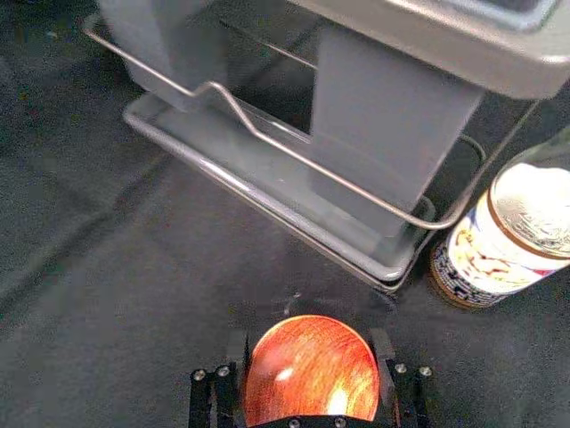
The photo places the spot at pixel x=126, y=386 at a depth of 20.4 cm.
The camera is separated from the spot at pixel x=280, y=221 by 24.6 cm.
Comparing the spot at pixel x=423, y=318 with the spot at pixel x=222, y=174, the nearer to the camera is the spot at pixel x=423, y=318.
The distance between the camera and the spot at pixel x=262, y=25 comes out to 36.6 cm.
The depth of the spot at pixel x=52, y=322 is 21.7 cm.
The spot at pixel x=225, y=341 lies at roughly 21.3 cm from the camera.
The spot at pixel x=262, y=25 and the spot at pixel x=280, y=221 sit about 23.7 cm from each other.
